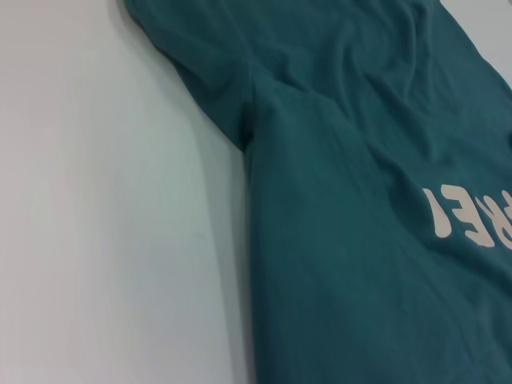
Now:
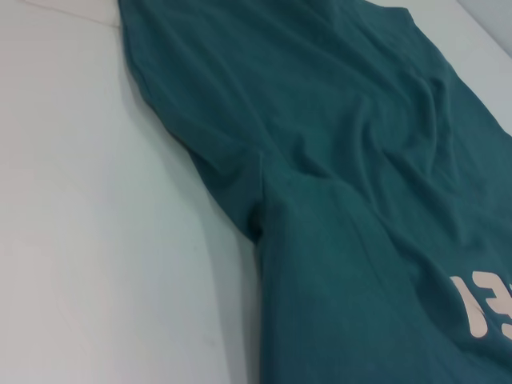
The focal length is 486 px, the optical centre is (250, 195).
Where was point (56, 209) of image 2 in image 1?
[58, 113]
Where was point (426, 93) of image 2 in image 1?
[407, 18]
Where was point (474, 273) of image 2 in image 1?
[443, 186]
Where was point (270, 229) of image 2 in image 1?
[256, 137]
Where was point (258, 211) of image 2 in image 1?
[245, 121]
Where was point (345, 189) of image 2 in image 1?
[326, 104]
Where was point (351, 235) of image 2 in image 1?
[331, 146]
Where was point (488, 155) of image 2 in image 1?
[464, 81]
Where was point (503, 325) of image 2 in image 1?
[467, 231]
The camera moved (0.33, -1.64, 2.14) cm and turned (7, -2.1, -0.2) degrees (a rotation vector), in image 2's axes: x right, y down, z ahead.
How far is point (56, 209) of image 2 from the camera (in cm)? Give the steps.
In image 1: (58, 113)
Lens distortion: small
With the camera's turn undone = (58, 113) rotated by (-7, 2.1, 0.2) degrees = (81, 173)
Shift in y = 173 - 209 = -36 px
Pixels from centre = 173 - 195 = -22 px
Depth = (focal length × move down - pixels from centre × move ahead) / shift = (486 × (-1.64) - (-22) × 2.14) / (-36) = (-797.04 - (-47.08)) / (-36) = -749.96 / (-36) = 20.8 cm
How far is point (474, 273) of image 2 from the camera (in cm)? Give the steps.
In image 1: (443, 186)
Lens distortion: small
With the camera's turn undone = (443, 186) rotated by (-7, 2.1, 0.2) degrees = (465, 247)
Shift in y = 247 - 273 = -26 px
Pixels from centre = 247 - 195 = 52 px
Depth = (focal length × move down - pixels from centre × move ahead) / shift = (486 × (-1.64) - 52 × 2.14) / (-26) = (-797.04 - 111.28) / (-26) = -908.32 / (-26) = 34.9 cm
